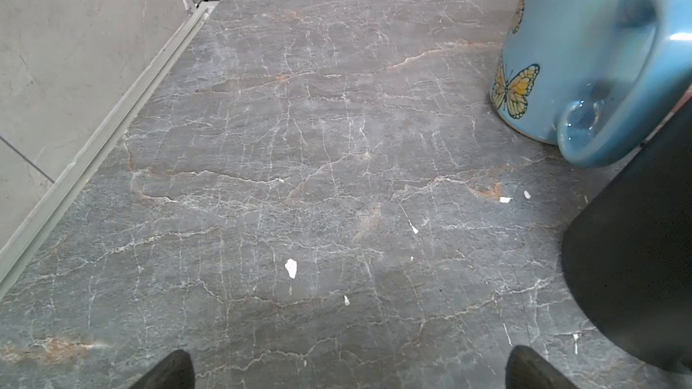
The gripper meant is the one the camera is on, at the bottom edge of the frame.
How big is the gap between the gripper tips and the black mug at (685,249)? Measure in meters. Answer in a sentence.
That's about 0.119 metres.
